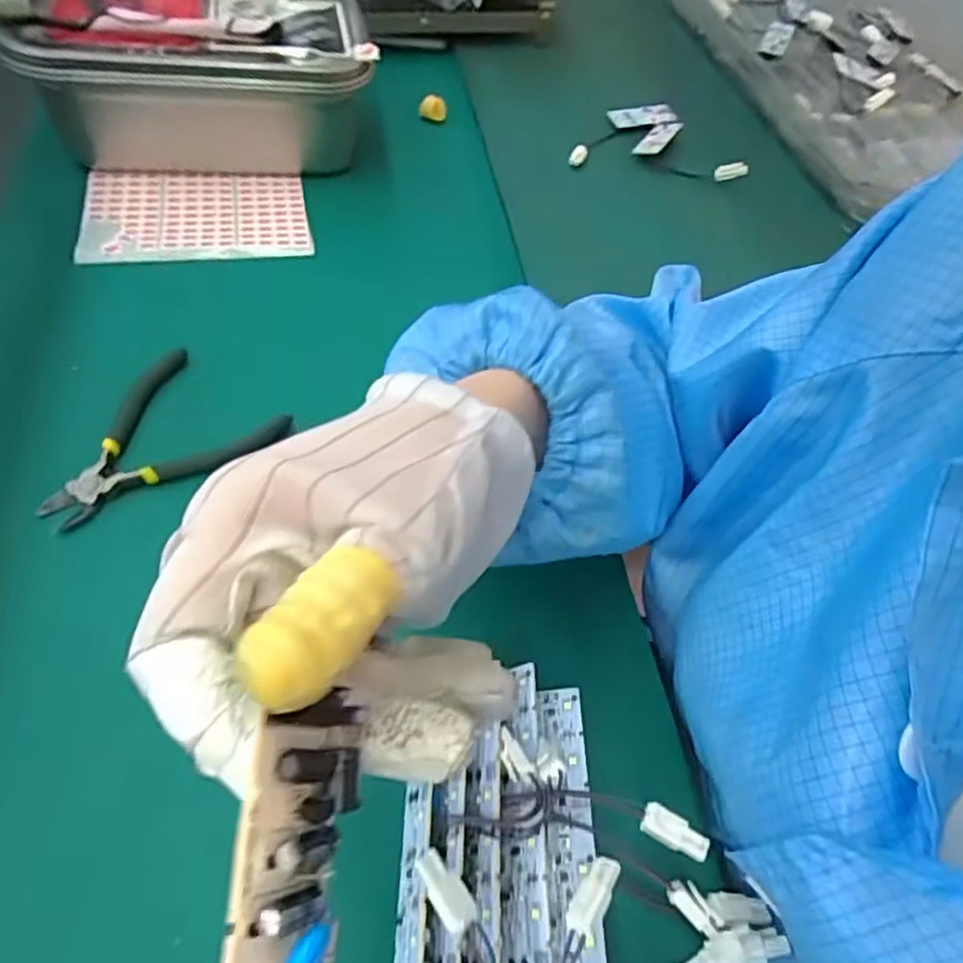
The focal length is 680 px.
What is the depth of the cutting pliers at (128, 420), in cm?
37.6
